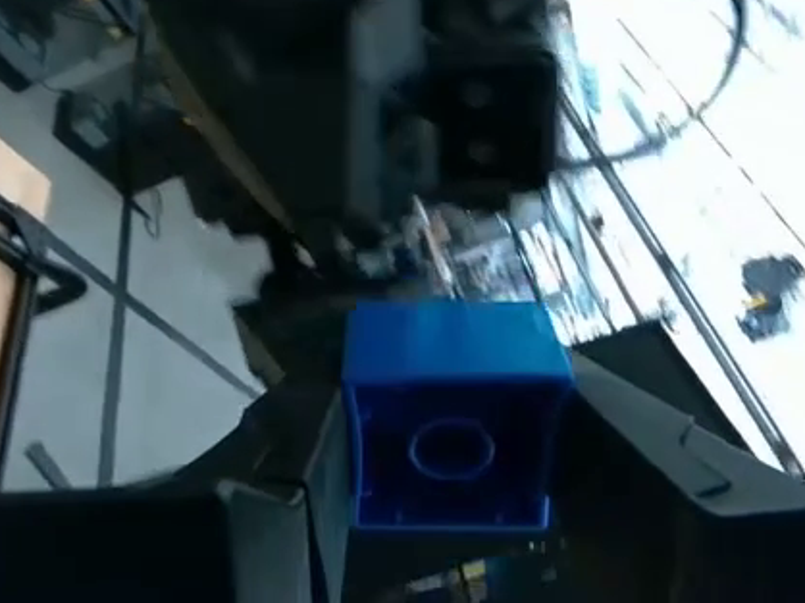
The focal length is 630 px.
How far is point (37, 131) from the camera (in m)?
2.267
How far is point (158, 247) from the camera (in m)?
2.904
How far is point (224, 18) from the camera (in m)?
0.134
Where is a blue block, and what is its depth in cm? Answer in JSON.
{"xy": [457, 365], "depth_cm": 8.2}
